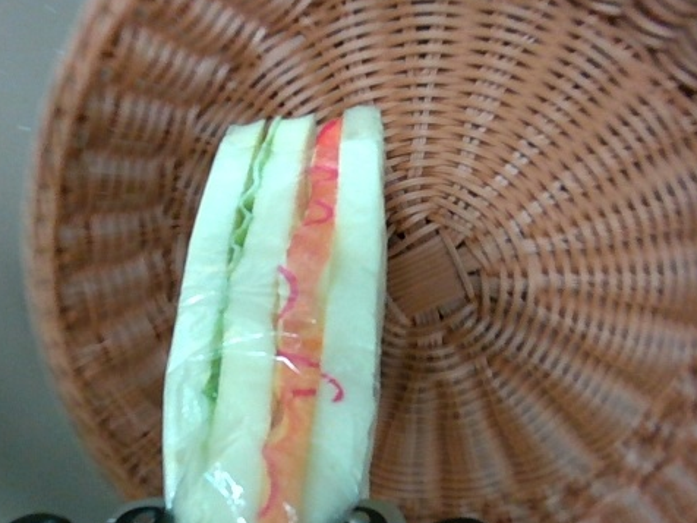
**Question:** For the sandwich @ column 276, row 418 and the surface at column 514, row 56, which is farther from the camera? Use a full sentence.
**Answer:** Of the two, the sandwich @ column 276, row 418 and the surface at column 514, row 56, the farther is the surface at column 514, row 56.

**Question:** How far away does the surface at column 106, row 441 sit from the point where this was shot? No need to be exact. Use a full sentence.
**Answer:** The surface at column 106, row 441 has a depth from the camera of 218mm.

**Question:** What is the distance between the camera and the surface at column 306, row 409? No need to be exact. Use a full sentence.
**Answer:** Relative to the camera, the surface at column 306, row 409 sits at a depth of 128mm.

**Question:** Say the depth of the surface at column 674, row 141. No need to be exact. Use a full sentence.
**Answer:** The surface at column 674, row 141 sits 207mm from the camera.

